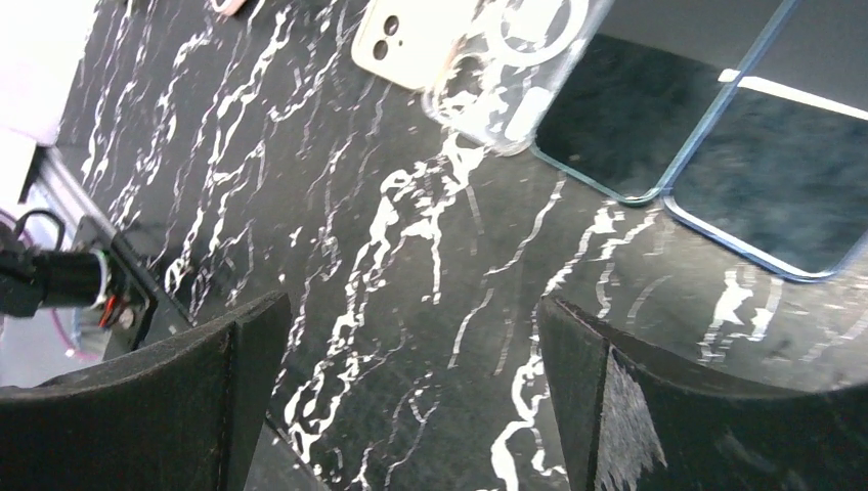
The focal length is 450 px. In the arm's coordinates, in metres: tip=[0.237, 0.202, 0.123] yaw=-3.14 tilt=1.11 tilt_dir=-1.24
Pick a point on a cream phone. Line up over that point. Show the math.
Cream phone: pixel (410, 30)
Spot straight below the gripper: (526, 305)
Gap right in the picture ≈ -0.070 m
Gap up in the picture ≈ 0.182 m
Picture right, in the arm's axes = (cos(yaw), sin(yaw)) = (cos(-3.14), sin(-3.14)) = (-1.000, -0.002)
Picture up, in the arm's axes = (-sin(yaw), cos(yaw)) = (0.002, -1.000)
Move = gap right × picture right + gap up × picture up = -0.070 × (-1.000, -0.002) + 0.182 × (0.002, -1.000) = (0.070, -0.182) m
New position = tip + move = (0.237, 0.202) + (0.070, -0.182) = (0.307, 0.020) m
Distance to move = √(0.070² + (-0.182)²) = 0.195 m
Lined up to begin with (within 0.02 m)? 0.195 ≥ 0.02, so no
